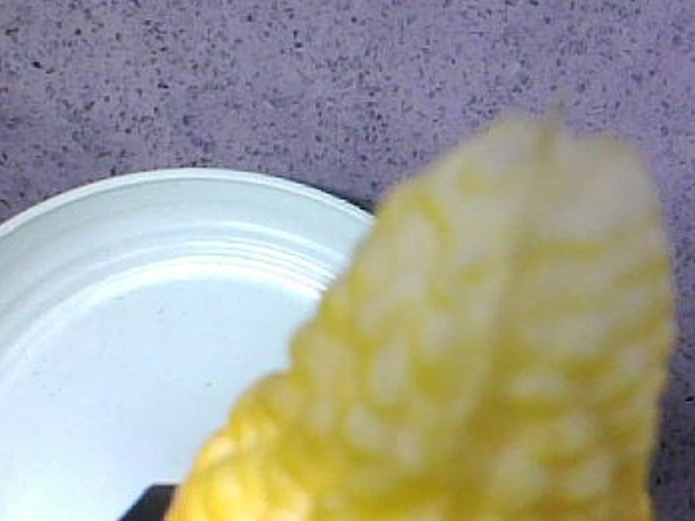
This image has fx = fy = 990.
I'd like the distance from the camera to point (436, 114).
0.338 m.

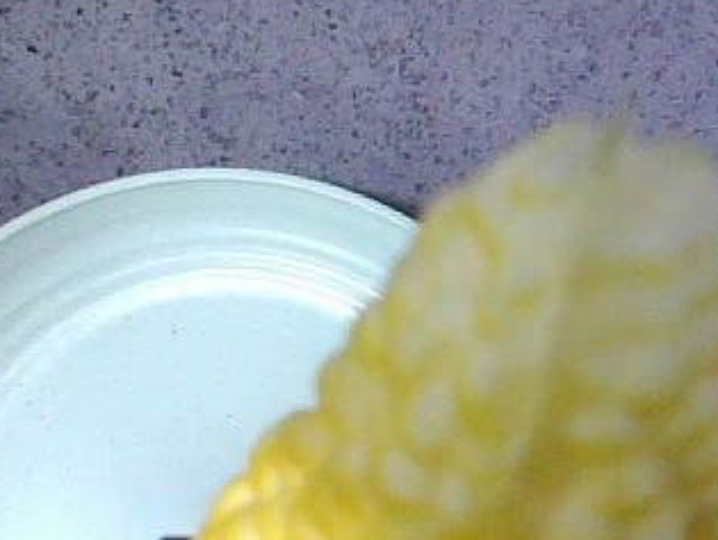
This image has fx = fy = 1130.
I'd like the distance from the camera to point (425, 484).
0.067 m.

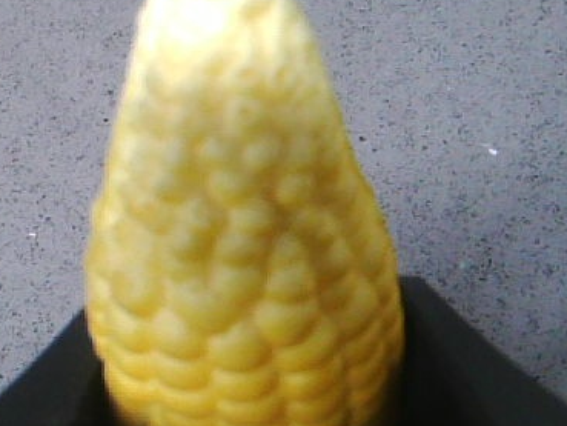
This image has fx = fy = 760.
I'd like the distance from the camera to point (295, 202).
0.080 m.

